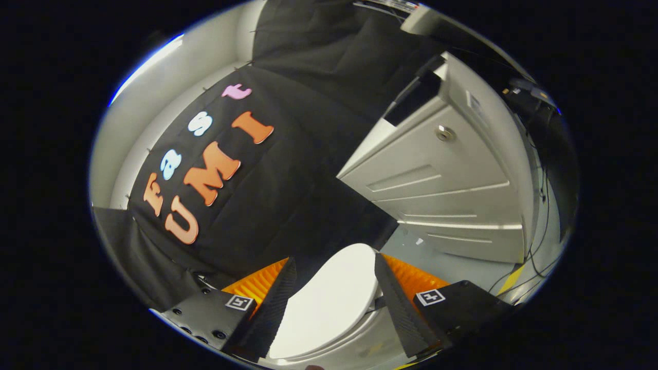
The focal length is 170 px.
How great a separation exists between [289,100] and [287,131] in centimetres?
20.7

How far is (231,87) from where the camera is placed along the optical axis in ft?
1.944

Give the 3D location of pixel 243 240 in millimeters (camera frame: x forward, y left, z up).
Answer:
(565, 354, -220)

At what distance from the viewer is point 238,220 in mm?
567

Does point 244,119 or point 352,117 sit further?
point 352,117

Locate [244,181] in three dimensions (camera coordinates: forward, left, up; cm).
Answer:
(59.2, 35.0, 4.5)

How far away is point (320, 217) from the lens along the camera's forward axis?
66.2cm

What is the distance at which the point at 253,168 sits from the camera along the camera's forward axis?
1.993 ft

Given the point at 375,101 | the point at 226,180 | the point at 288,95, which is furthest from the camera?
the point at 375,101

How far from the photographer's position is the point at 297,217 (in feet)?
2.093

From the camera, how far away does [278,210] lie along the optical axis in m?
0.618

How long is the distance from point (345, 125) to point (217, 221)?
75.4cm

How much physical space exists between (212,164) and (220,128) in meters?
0.192

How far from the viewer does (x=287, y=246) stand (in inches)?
24.23

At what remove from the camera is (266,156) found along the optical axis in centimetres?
62.7

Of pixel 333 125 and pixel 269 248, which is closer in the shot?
pixel 269 248

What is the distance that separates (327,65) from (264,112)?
0.537 m

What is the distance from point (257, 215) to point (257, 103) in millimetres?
596

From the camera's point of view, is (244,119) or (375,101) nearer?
(244,119)

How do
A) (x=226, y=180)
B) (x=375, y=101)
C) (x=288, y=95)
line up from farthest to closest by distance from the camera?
1. (x=375, y=101)
2. (x=288, y=95)
3. (x=226, y=180)

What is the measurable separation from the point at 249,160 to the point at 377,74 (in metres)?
0.891

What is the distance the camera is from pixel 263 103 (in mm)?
644

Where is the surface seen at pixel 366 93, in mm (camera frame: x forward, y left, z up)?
(809, -187, 657)
